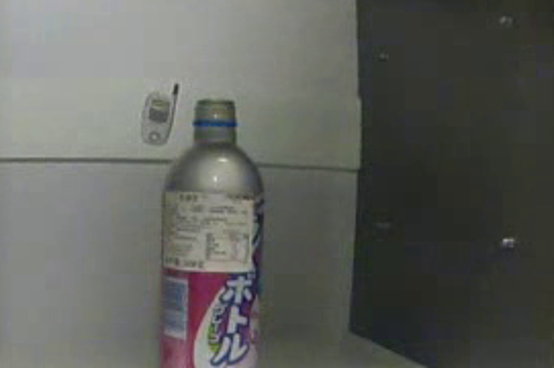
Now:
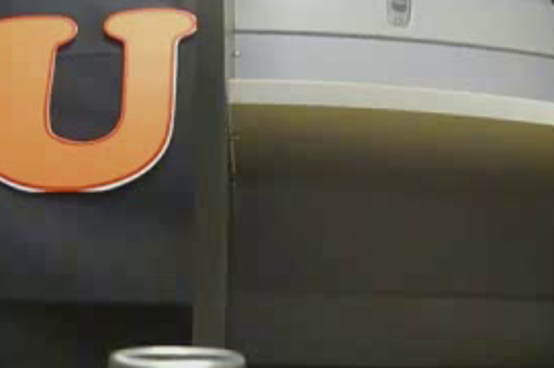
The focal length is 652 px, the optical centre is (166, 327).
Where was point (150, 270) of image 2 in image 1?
out of view
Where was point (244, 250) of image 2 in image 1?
out of view
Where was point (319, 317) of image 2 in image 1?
out of view
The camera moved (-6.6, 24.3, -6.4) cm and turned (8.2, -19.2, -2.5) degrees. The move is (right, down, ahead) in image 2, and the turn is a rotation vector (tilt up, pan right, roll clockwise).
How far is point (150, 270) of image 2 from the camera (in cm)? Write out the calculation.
In image 1: out of view, so can't triangulate
Depth ≈ 75.8 cm
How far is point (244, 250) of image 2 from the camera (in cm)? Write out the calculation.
In image 1: out of view, so can't triangulate
Depth ≈ 57.1 cm
